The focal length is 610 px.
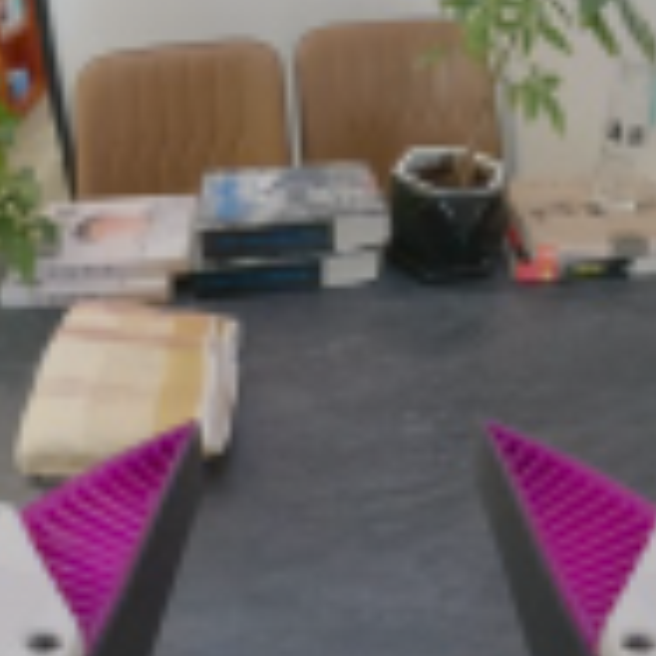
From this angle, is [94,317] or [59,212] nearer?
[94,317]

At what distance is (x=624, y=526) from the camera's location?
0.348ft

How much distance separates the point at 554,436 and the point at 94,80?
0.974 meters

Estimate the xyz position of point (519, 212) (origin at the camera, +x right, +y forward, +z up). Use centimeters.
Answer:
(23.1, 69.9, 13.2)

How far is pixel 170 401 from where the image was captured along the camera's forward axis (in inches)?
20.38

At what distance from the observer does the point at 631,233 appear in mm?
656

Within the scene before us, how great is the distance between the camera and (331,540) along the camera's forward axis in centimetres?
44.5

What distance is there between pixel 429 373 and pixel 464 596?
233 millimetres

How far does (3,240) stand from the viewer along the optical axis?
63.0cm

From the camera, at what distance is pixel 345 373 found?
580mm

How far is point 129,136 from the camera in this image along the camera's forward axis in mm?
1064

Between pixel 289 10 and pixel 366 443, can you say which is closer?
pixel 366 443

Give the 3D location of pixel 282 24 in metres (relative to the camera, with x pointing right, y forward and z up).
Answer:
(-0.125, 1.495, 0.808)

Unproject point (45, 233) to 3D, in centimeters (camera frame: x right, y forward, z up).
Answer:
(-33.4, 66.3, 9.9)

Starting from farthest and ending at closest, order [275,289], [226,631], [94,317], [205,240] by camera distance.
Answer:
[275,289]
[205,240]
[94,317]
[226,631]

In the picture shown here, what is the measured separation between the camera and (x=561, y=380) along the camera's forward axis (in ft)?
1.818

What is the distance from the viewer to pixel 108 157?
1.076 metres

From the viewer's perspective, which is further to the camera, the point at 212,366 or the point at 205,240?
the point at 205,240

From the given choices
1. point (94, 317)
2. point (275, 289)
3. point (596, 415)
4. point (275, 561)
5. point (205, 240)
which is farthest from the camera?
point (275, 289)

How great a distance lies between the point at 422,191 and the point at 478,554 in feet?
1.218

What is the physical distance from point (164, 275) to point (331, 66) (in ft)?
2.211

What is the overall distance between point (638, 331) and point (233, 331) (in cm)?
42.2

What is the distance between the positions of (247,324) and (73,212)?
293mm
